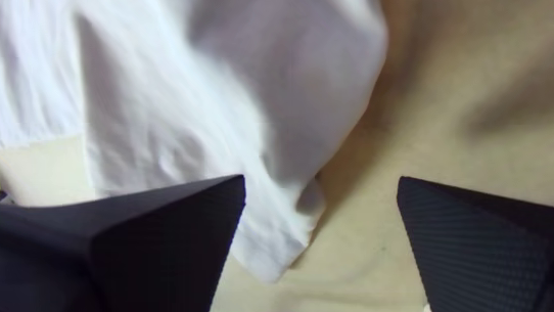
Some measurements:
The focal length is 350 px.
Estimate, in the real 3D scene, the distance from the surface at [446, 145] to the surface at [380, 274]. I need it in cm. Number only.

8.7

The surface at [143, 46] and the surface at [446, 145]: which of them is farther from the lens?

surface at [143, 46]

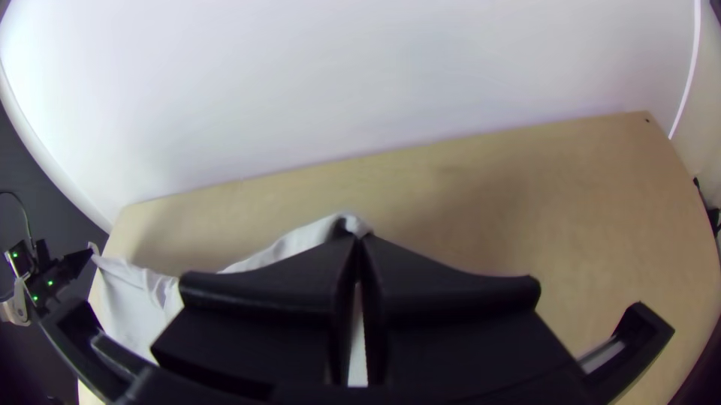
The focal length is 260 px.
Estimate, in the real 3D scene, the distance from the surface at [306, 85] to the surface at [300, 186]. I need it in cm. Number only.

11.8

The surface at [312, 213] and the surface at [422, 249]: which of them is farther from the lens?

surface at [312, 213]

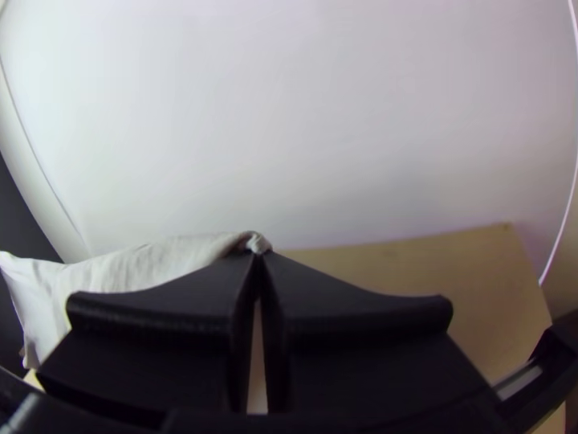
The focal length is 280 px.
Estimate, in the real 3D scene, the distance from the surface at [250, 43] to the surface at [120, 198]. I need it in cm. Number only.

63.5

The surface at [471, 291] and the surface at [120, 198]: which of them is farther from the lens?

surface at [120, 198]

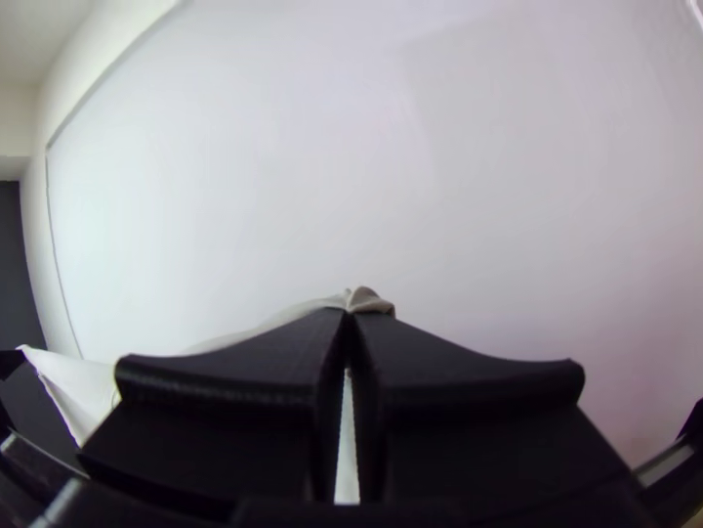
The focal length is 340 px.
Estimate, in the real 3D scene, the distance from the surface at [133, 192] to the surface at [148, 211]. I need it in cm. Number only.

7.1

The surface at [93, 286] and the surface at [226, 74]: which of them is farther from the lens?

surface at [93, 286]

